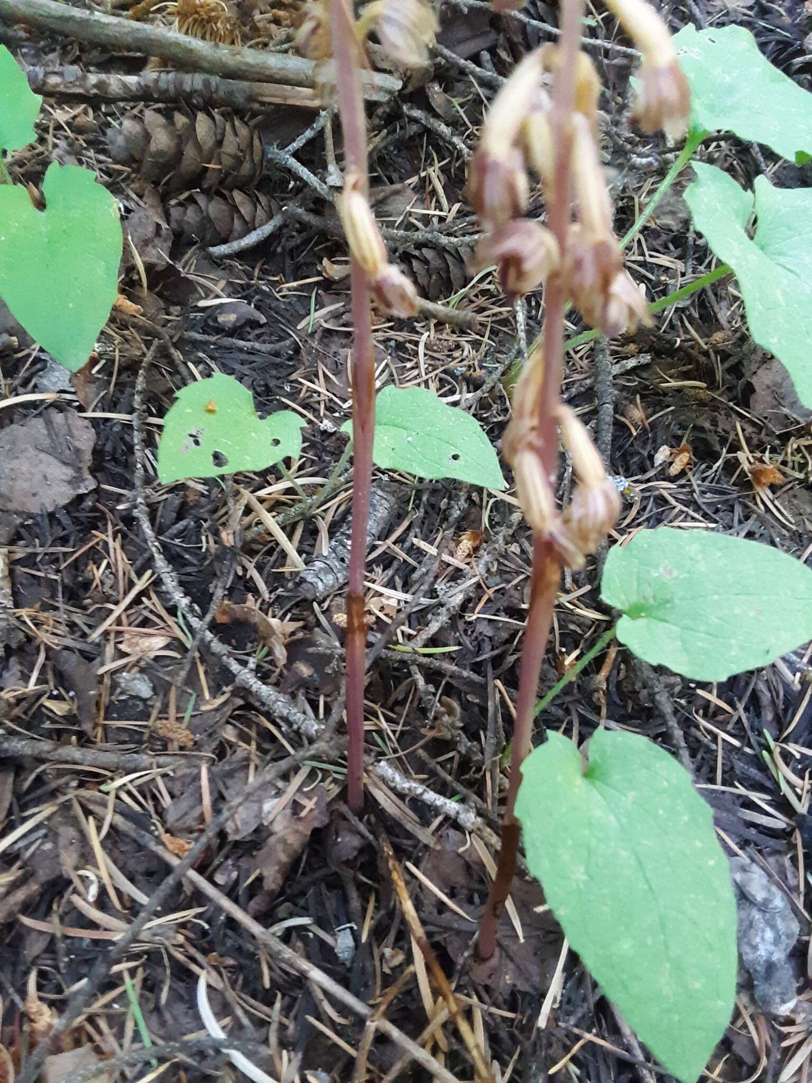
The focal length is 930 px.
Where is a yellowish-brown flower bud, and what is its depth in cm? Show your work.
Pixel: (503, 148)
Endpoints: (487, 229), (528, 53)
Size in pixels = √((528 − 487)² + (229 − 53)²) = 181 px
True size ≈ 2.7 cm
Depth = focal length × true size / size in pixels = 930 × 2.7 / 181 = 13.9 cm
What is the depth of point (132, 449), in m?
0.252
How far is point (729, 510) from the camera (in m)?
0.258
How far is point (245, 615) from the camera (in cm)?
23.2
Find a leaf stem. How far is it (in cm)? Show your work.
Pixel: (662, 300)
Endpoints: (564, 348), (731, 267)
Size in pixels = √((731 − 564)² + (348 − 267)²) = 186 px
True size ≈ 4.7 cm
Depth = focal length × true size / size in pixels = 930 × 4.7 / 186 = 23.5 cm
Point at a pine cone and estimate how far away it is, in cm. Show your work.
Pixel: (188, 149)
Endpoints: (107, 141), (261, 158)
Size in pixels = √((261 − 107)² + (158 − 141)²) = 155 px
True size ≈ 4.6 cm
Depth = focal length × true size / size in pixels = 930 × 4.6 / 155 = 27.6 cm
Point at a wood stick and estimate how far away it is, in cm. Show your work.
Pixel: (166, 86)
Endpoints: (29, 80), (377, 93)
Size in pixels = √((377 − 29)² + (93 − 80)²) = 348 px
True size ≈ 10.6 cm
Depth = focal length × true size / size in pixels = 930 × 10.6 / 348 = 28.3 cm
